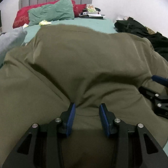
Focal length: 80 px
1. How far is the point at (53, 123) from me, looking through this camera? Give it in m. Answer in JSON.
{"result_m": 0.07}
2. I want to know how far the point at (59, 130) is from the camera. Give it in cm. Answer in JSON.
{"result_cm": 6}
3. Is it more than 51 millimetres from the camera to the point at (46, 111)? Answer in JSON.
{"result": true}
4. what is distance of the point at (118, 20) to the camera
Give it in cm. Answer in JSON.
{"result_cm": 42}
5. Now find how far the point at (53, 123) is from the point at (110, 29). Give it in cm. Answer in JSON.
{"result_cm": 59}
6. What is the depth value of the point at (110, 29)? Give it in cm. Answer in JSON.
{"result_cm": 43}
